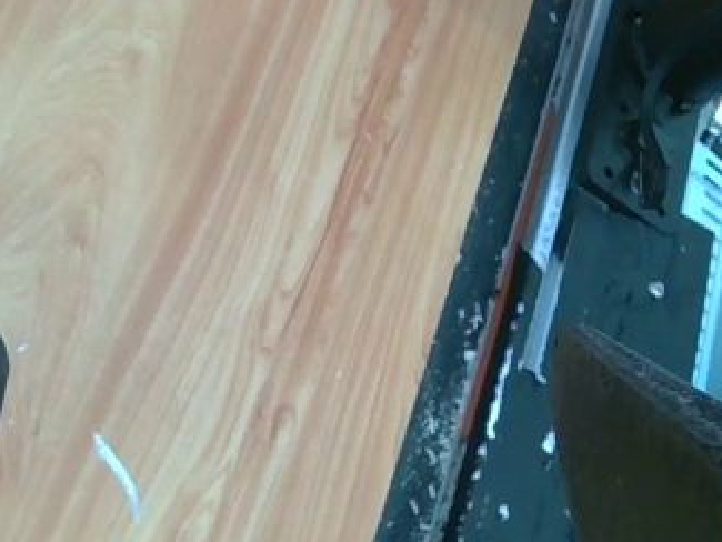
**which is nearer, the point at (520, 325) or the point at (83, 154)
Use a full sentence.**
Of the point at (520, 325) and the point at (83, 154), the shallower in depth is the point at (83, 154).

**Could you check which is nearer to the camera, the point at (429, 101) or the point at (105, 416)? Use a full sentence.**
Of the point at (105, 416) and the point at (429, 101), the one nearer the lens is the point at (105, 416).

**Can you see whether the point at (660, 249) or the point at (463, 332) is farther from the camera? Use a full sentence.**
Of the point at (660, 249) and the point at (463, 332), the one farther from the camera is the point at (660, 249).

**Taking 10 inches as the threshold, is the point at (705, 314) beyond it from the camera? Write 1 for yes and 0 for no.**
1

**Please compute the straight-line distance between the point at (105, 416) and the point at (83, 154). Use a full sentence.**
Measured in 3D, the distance from the point at (105, 416) to the point at (83, 154) is 3.8 inches.

